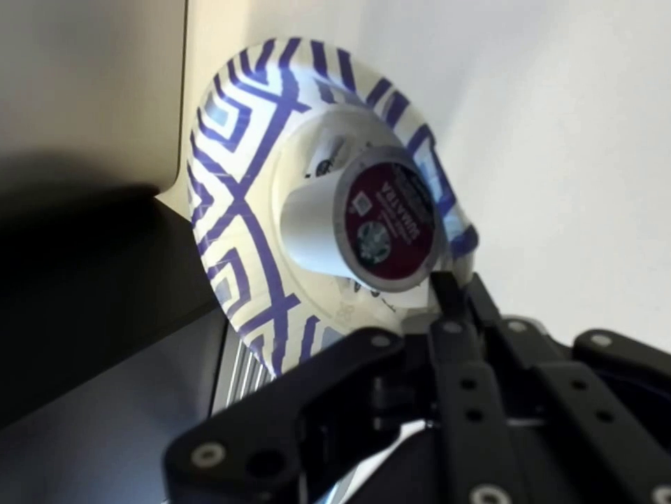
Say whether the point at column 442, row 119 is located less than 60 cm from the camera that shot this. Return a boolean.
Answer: True
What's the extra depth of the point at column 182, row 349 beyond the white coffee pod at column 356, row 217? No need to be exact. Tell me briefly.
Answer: Around 16 cm, I think.
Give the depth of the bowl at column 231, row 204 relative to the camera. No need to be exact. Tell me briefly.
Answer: Approximately 24 cm.
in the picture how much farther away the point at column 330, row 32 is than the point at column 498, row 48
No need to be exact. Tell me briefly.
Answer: About 5 cm.
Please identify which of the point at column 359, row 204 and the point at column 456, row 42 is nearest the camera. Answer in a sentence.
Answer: The point at column 359, row 204 is in front.
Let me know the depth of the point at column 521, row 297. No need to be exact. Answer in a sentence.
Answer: The point at column 521, row 297 sits about 27 cm away.
